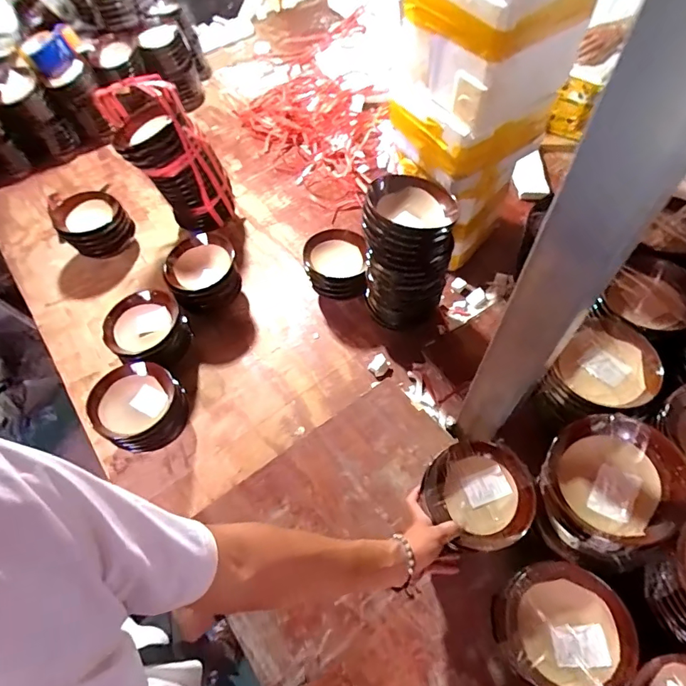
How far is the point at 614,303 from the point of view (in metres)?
0.832

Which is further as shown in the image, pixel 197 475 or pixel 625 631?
pixel 197 475

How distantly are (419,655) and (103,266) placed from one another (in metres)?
1.128

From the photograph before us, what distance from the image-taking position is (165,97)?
93.8cm

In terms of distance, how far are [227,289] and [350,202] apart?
481 mm

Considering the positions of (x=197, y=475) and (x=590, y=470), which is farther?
(x=197, y=475)

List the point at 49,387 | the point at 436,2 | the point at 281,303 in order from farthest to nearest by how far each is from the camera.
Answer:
the point at 49,387
the point at 281,303
the point at 436,2

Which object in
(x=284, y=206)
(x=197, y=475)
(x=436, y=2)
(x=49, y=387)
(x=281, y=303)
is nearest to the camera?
(x=436, y=2)

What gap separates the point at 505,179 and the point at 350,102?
0.689 m

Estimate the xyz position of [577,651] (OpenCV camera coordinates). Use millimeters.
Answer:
(318, 417, 614)

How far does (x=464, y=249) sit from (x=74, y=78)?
4.071 feet

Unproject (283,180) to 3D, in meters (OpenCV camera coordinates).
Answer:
(-0.180, -0.489, 1.363)

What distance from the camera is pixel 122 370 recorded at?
90.2 cm

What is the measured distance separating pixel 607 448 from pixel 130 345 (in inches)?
35.67

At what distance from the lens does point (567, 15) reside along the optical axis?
0.691 m

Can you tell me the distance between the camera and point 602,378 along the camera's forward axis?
2.466 feet

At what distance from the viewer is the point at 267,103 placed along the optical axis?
1.488 metres

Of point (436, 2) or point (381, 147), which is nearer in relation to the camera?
point (436, 2)

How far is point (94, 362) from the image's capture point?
1076mm

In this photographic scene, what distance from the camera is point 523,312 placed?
0.544m

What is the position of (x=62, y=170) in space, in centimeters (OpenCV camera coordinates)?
(-88.0, -54.0, 142.3)

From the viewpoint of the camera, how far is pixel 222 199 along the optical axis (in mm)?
1162

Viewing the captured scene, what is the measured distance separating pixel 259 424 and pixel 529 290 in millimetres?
644
